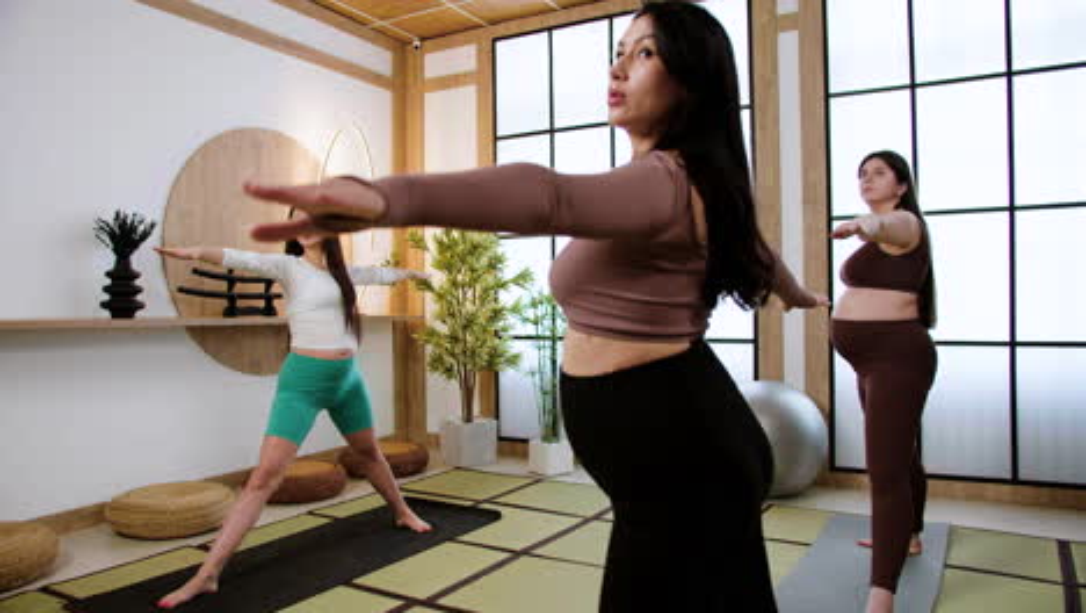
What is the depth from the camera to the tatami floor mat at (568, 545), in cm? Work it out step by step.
Edges: (536, 550), (604, 562)
Real span across the line of sight ≈ 29.9 cm
Apparent span = √((604 - 536)² + (562 - 550)²) = 69 px
Focal length ≈ 770 px
Distance = focal length × real span / apparent span = 770 × 29.9 / 69 = 333.7 cm
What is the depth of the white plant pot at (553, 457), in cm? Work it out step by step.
Edges: (527, 458), (574, 458)
Real span across the line of sight ≈ 29.0 cm
Apparent span = 574 - 527 = 47 px
Distance = focal length × real span / apparent span = 770 × 29.0 / 47 = 475.1 cm
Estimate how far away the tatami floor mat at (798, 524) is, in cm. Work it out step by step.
Edges: (763, 514), (825, 523)
Real span across the line of sight ≈ 29.3 cm
Apparent span = √((825 - 763)² + (523 - 514)²) = 63 px
Distance = focal length × real span / apparent span = 770 × 29.3 / 63 = 358.1 cm
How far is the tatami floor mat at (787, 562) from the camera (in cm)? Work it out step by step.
Edges: (775, 541), (775, 583)
Real span across the line of sight ≈ 17.5 cm
Apparent span = 583 - 541 = 42 px
Distance = focal length × real span / apparent span = 770 × 17.5 / 42 = 320.8 cm
